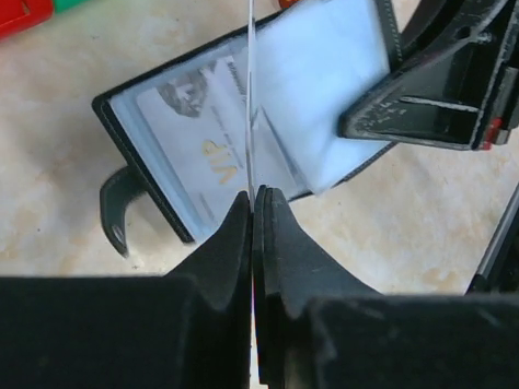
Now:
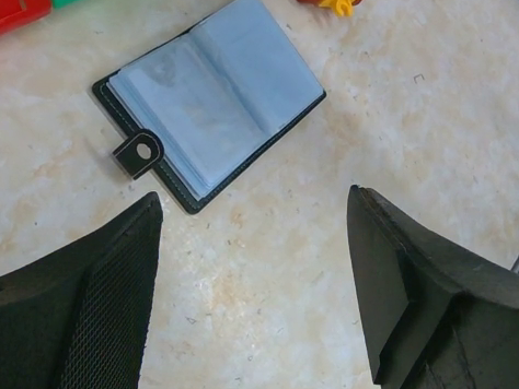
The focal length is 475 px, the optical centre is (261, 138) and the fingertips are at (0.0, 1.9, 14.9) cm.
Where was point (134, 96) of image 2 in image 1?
[136, 117]
